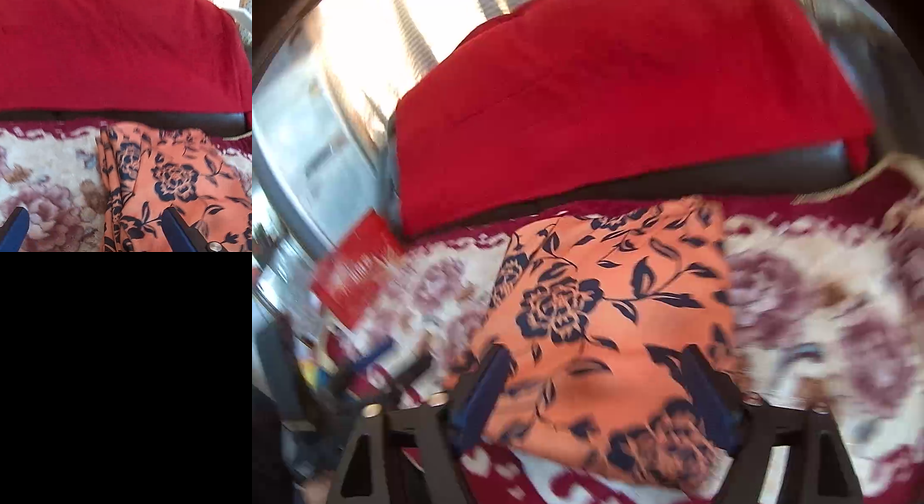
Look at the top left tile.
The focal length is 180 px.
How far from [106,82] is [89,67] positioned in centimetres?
6.2

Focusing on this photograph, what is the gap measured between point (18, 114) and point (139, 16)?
46.4 centimetres

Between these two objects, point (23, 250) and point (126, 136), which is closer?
point (23, 250)

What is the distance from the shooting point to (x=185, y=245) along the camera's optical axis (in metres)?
0.075

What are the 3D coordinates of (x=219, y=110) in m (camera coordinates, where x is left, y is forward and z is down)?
(-0.317, 0.559, -0.063)

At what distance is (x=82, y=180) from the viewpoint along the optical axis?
287 mm

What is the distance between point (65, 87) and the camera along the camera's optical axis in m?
0.464

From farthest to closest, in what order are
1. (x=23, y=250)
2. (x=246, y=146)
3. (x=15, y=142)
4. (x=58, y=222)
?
(x=246, y=146) → (x=15, y=142) → (x=58, y=222) → (x=23, y=250)

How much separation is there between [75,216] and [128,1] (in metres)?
0.602

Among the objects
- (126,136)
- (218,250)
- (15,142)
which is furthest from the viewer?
(15,142)

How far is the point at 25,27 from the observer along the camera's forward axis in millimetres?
437

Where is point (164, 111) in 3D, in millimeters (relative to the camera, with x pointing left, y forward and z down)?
(-111, 518, -44)

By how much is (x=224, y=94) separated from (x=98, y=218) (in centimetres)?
55.8

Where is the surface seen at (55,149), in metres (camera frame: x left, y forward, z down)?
(0.140, 0.343, 0.045)

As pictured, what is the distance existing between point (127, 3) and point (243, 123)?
57.1 centimetres

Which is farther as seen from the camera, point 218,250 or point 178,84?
point 178,84

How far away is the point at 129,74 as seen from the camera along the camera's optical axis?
0.501 meters

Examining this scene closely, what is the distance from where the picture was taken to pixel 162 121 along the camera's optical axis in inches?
20.43

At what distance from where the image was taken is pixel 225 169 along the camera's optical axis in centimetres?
26.8

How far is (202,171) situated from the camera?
251 millimetres

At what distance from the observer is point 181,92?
0.530m

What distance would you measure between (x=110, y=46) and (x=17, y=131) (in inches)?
13.35

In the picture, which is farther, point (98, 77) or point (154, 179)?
point (98, 77)
